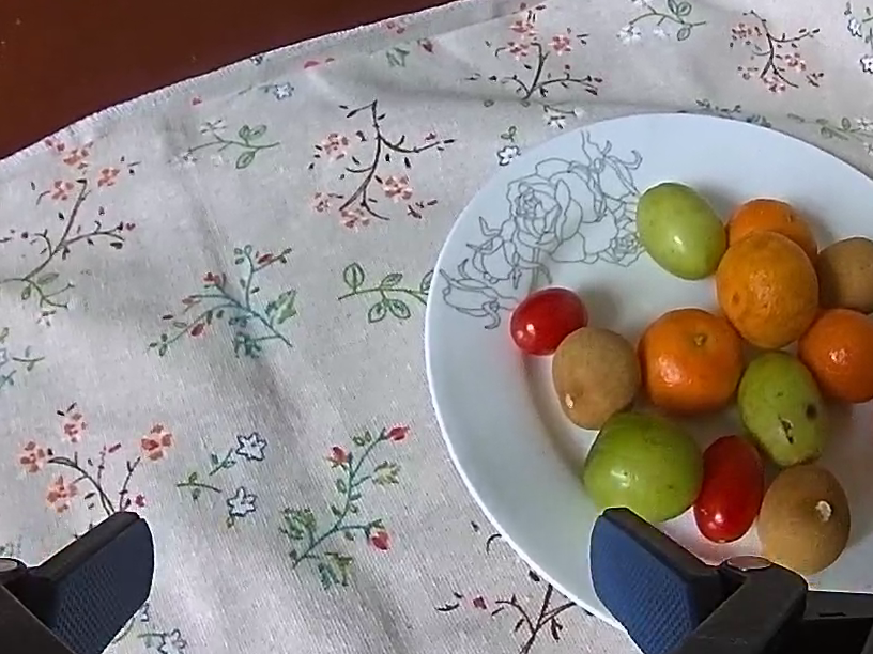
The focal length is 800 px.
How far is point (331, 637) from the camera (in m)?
0.205
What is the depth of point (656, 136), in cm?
28.4
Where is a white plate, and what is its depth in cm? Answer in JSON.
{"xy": [553, 221], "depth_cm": 26.7}
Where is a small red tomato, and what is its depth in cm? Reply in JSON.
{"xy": [553, 312], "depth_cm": 23.4}
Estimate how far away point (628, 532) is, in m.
0.122
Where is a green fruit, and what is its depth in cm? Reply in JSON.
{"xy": [684, 235], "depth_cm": 24.3}
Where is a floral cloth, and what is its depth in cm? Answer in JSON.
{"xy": [167, 312], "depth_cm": 26.6}
